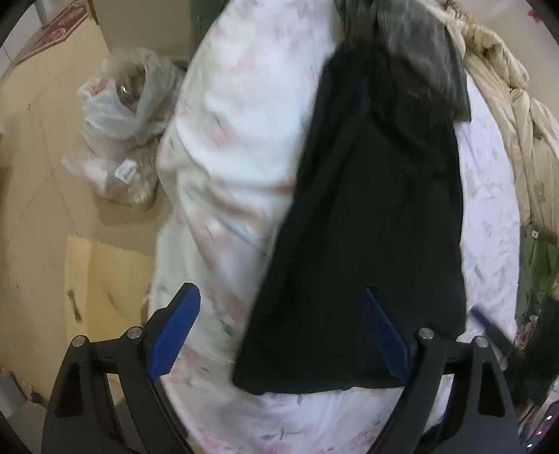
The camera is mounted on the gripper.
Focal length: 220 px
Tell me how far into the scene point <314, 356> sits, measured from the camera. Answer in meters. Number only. 0.130
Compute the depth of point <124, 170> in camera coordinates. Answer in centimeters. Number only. 46.4
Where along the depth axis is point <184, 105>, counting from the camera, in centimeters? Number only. 17.2
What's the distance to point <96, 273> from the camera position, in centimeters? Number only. 37.4
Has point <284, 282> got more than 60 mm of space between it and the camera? yes
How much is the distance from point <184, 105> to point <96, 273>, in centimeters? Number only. 44.7
